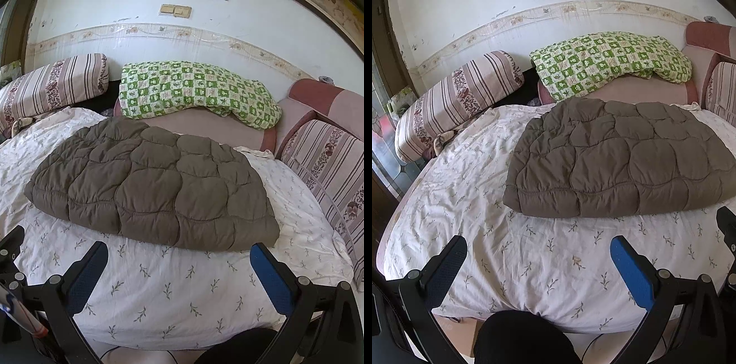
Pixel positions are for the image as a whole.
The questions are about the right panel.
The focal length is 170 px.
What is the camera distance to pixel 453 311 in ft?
0.643

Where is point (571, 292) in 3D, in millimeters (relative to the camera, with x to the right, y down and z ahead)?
(29, 155, 207)

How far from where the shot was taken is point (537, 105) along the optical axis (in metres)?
0.755

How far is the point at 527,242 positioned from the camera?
0.277 metres

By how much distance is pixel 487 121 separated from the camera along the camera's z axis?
2.302 ft

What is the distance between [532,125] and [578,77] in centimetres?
33.9

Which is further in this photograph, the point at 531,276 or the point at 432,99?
the point at 432,99

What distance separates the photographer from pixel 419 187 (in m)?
0.477

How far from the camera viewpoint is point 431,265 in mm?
63

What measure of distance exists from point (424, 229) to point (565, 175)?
36.2 centimetres

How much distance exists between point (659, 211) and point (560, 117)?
306 millimetres

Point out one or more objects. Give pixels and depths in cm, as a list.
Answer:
- folded brown quilted coat (621,160): 26.6 cm
- bed (512,251): 26.6 cm

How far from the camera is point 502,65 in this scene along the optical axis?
23.97 inches

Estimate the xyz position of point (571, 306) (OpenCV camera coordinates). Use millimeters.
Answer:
(29, 171, 192)

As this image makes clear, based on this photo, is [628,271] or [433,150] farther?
[433,150]

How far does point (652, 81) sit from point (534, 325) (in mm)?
900

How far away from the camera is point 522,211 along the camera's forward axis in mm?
296

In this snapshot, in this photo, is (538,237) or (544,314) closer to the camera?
(544,314)
